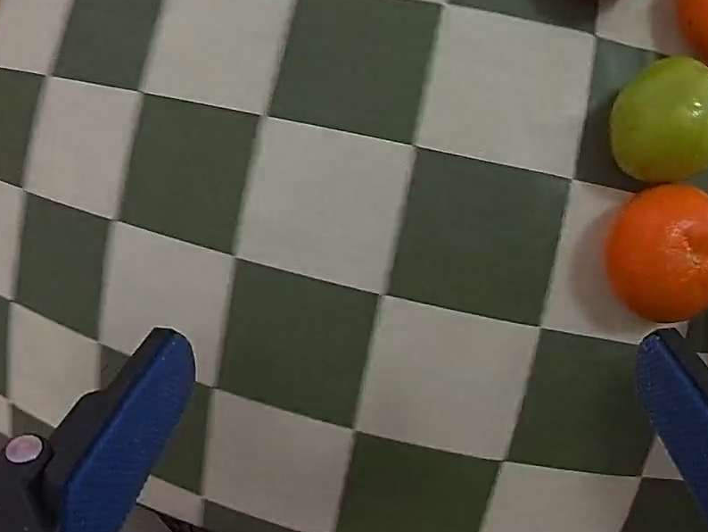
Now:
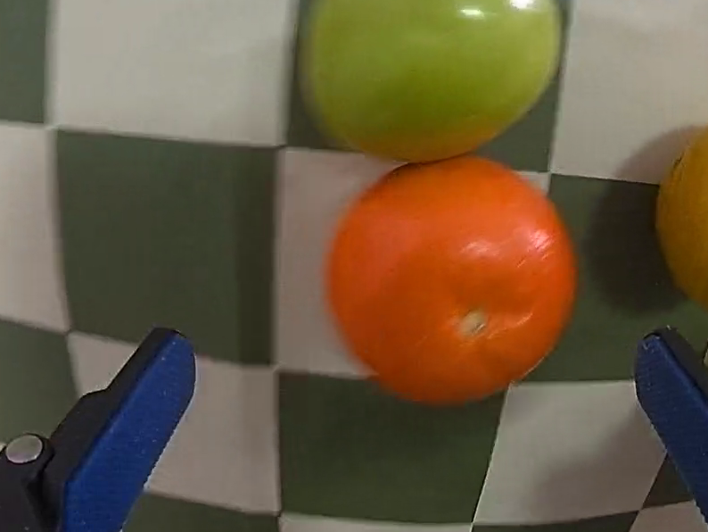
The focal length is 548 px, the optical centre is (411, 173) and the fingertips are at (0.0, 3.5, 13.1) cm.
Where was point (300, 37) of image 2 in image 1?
[588, 118]
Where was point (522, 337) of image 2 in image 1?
out of view
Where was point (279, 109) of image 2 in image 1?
[574, 157]
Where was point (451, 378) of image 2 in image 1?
[681, 294]
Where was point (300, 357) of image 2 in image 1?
[556, 320]
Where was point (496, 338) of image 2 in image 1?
[706, 268]
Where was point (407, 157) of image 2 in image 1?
[658, 177]
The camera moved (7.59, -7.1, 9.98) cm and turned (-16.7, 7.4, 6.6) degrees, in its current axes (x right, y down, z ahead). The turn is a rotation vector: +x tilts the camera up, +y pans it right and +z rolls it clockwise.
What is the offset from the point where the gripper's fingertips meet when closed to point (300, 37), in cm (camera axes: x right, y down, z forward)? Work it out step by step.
Match in image 1: (588, 118)
Lens distortion: too large to triangulate
Estimated depth ≈ 14.4 cm
Right of the camera ≈ -3.0 cm
Down from the camera ≈ -3.7 cm
Offset = (right, down, depth) - fingertips = (-3.0, -3.7, 14.4) - (0.0, 3.5, 13.1) = (-3.0, -7.2, 1.3) cm
Between the fingers? no
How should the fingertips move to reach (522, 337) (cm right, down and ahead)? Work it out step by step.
Match in image 1: out of view, so can't triangulate
Estimated depth ≈ 12.0 cm
Right of the camera ≈ 2.6 cm
Down from the camera ≈ 3.8 cm
Offset = (right, down, depth) - fingertips = (2.6, 3.8, 12.0) - (0.0, 3.5, 13.1) = (2.6, 0.3, -1.1) cm
Between the fingers? maybe
